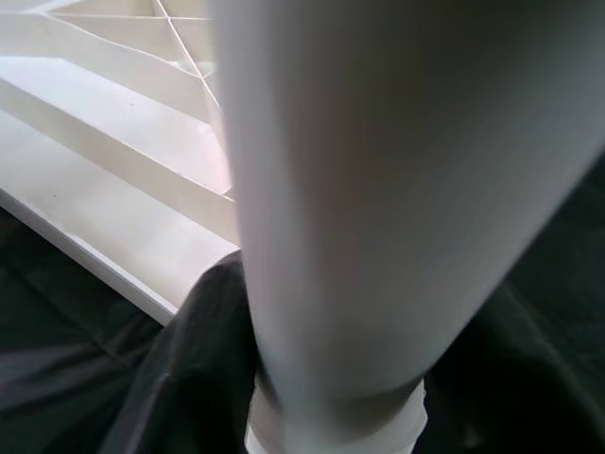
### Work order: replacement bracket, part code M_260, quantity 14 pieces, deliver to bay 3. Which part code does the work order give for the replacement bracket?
The part code is M_260.

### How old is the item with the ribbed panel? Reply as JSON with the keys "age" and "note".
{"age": null, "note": "The photo can't show how old it is."}

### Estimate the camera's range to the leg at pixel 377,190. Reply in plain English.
52 mm or so.

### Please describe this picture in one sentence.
A thick, smooth white tapered post fills the middle of a close-up view, with a white ribbed panel at the upper left and dark material around them.

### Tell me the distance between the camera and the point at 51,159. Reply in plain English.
233 mm or so.

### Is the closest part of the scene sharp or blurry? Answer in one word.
Blurry

